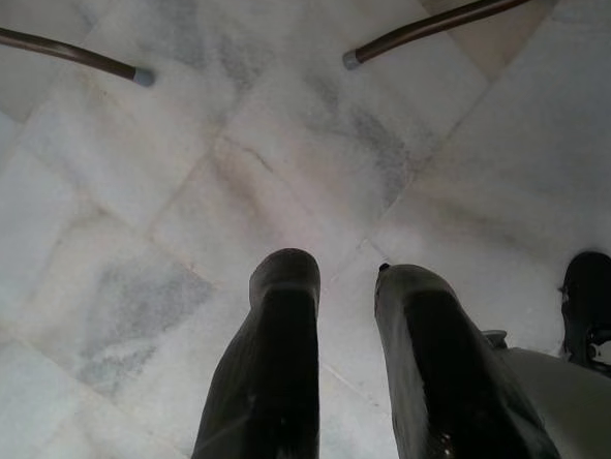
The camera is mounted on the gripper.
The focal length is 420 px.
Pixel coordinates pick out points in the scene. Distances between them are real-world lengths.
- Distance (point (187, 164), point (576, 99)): 58.8 cm
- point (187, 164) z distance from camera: 66.8 cm
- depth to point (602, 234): 60.8 cm
